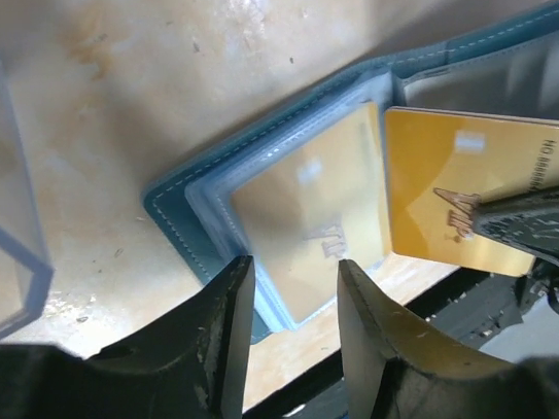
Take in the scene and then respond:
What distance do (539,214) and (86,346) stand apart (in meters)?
0.155

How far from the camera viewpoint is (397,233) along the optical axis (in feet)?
0.603

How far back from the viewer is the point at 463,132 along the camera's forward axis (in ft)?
0.436

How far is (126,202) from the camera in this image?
125mm

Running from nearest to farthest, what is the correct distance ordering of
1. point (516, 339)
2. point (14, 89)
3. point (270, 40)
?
point (14, 89) → point (270, 40) → point (516, 339)

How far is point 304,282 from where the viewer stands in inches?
6.84

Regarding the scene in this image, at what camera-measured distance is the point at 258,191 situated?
0.133 m

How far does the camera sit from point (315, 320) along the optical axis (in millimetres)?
220

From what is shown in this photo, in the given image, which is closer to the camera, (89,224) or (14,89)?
(14,89)

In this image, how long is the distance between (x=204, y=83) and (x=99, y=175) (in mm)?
36

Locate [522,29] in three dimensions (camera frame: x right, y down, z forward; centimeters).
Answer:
(7.4, -5.5, 13.2)

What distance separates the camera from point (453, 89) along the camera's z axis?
0.447ft

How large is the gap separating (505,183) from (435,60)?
46 millimetres

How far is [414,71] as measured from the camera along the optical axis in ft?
0.447

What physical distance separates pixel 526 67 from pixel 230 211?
0.325 ft

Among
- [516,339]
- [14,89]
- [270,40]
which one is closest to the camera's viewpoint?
[14,89]

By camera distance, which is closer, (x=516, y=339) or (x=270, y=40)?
(x=270, y=40)

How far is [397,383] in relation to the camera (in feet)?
0.191

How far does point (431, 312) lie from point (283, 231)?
0.610 ft

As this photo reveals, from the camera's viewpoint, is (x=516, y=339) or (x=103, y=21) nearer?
(x=103, y=21)

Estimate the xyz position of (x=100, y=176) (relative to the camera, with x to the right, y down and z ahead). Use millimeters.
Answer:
(-46, -9, 116)

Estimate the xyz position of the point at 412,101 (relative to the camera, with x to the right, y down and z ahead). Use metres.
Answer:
(0.042, -0.034, 0.139)

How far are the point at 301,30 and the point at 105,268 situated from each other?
0.089 metres
